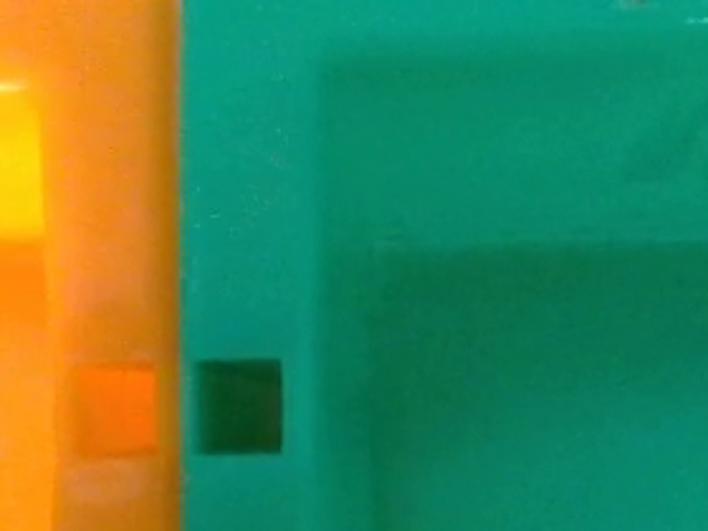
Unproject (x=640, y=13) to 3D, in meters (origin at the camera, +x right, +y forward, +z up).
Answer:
(0.020, 0.077, 0.017)

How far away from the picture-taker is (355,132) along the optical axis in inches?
3.71

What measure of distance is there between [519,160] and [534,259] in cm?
4.1

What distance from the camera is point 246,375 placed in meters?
0.074

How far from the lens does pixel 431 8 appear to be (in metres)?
0.077

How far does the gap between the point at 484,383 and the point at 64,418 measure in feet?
0.266

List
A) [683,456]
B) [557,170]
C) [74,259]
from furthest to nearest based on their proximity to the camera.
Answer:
[683,456], [557,170], [74,259]

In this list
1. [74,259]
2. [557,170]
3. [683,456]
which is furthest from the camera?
[683,456]

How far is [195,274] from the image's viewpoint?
74 mm

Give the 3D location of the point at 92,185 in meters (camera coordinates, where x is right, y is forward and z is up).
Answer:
(-0.020, 0.076, 0.006)

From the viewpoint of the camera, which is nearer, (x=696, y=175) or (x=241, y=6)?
(x=241, y=6)

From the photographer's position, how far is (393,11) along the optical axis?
0.253 ft

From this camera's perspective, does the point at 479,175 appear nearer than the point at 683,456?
Yes

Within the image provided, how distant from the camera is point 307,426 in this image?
2.85 inches

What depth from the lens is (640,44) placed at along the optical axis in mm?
80

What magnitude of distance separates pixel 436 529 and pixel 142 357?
0.079m

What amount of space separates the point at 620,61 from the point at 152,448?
0.046 meters

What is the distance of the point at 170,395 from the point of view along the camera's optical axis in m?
0.074

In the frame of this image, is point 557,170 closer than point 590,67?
No

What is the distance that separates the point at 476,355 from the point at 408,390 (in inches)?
0.42

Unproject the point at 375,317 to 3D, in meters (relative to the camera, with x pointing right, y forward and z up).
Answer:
(0.003, 0.145, -0.008)

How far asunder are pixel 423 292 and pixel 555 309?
0.018 meters

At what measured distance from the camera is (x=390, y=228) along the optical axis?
0.434 ft
